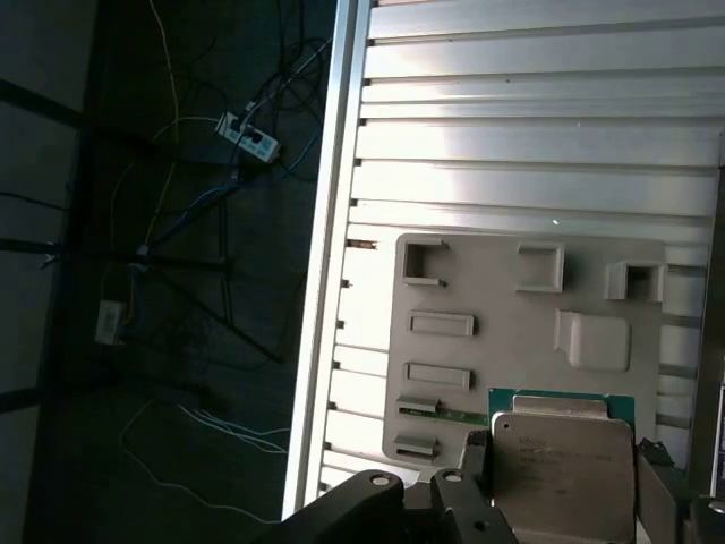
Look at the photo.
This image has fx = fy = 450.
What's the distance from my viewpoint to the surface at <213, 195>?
1.319 m
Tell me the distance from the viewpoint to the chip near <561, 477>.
0.144 m
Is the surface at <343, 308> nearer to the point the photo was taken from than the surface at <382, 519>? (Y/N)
N
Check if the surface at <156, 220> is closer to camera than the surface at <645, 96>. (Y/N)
N
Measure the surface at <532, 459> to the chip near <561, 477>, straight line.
0.010 m
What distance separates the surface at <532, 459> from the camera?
0.148 m
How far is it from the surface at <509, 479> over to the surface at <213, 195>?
1.305 m
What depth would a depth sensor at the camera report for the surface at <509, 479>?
0.149 m
